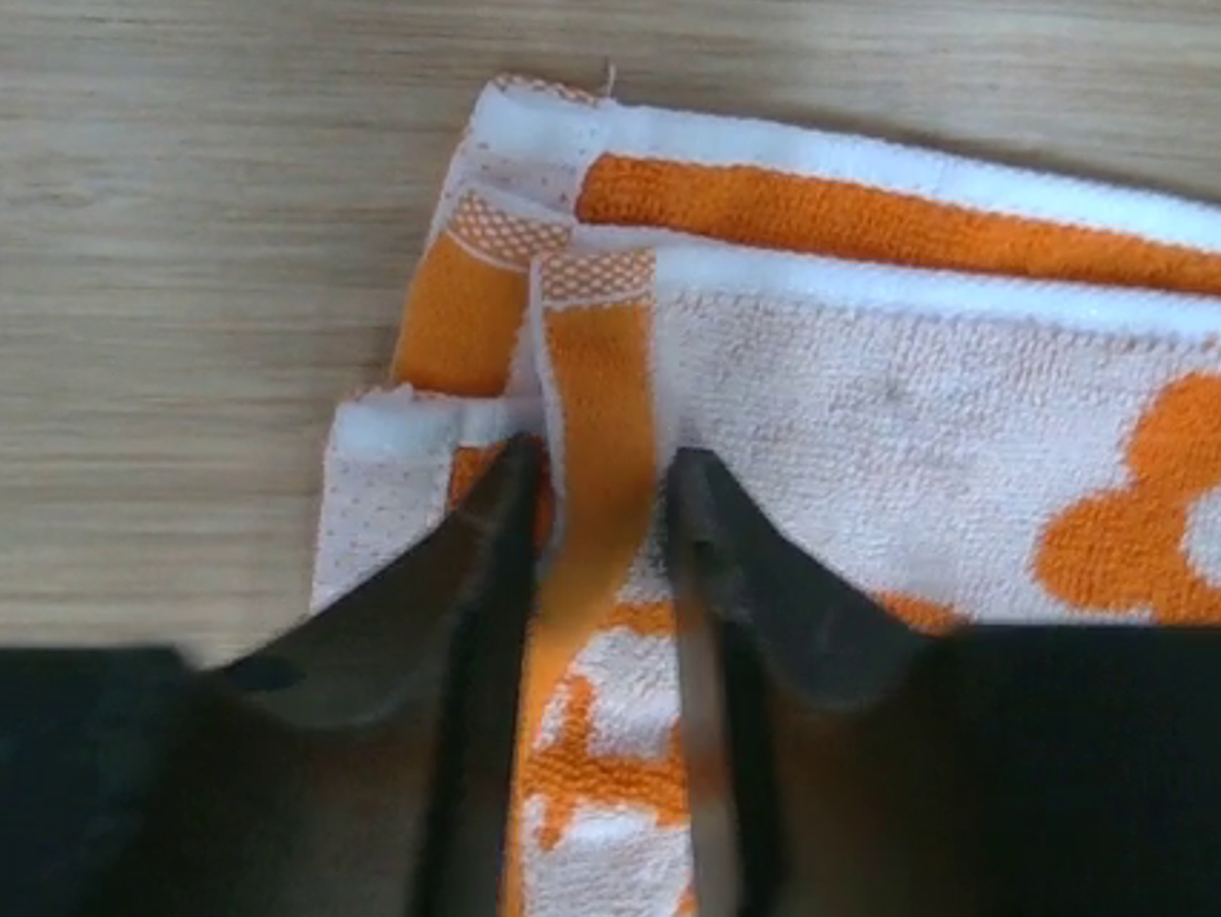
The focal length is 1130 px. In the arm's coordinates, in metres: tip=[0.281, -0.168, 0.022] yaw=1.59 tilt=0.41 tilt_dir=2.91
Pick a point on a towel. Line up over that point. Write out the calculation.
Towel: pixel (1007, 416)
Spot straight below the gripper: (610, 470)
Error right in the image ~ 0.055 m
Error up in the image ~ 0.004 m
Image right, in the arm's axes = (cos(yaw), sin(yaw)) = (cos(1.59), sin(1.59)) = (-0.019, 1.000)
Image up, in the arm's axes = (-sin(yaw), cos(yaw)) = (-1.000, -0.019)
Move = error right * image right + error up * image up = 0.055 * (-0.019, 1.000) + 0.004 * (-1.000, -0.019) = (-0.005, 0.055) m
New position = tip + move = (0.281, -0.168) + (-0.005, 0.055) = (0.276, -0.113) m
Length of the move = sqrt((-0.005)**2 + 0.055**2) = 0.055 m
Already lined up (within 0.02 m)? 0.055 >= 0.02, so no
